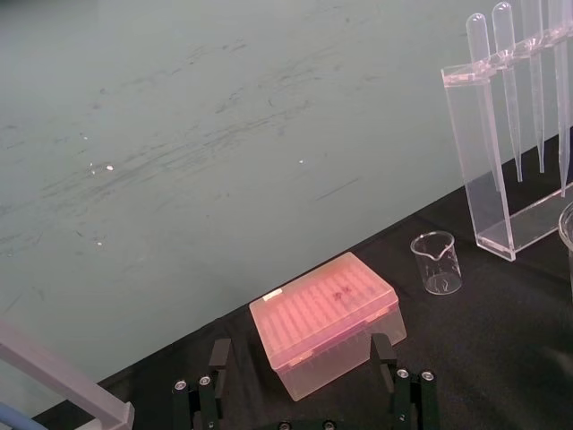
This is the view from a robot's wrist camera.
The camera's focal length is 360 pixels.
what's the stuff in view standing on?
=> It's standing on a dark, black-looking surface.
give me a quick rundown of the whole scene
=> A translucent box with a pink lid sits near the gripper fingers, with a small clear beaker to its right. Further right, a clear stand holds several transparent pipettes upright. Part of a pale frame shows at the lower left.
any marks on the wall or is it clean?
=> It has dark scuff streaks and a few small white chips.
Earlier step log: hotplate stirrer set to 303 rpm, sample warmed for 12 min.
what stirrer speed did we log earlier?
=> The stirrer was set to 303 rpm.
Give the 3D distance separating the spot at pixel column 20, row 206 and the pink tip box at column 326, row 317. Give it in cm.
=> 52.9 cm
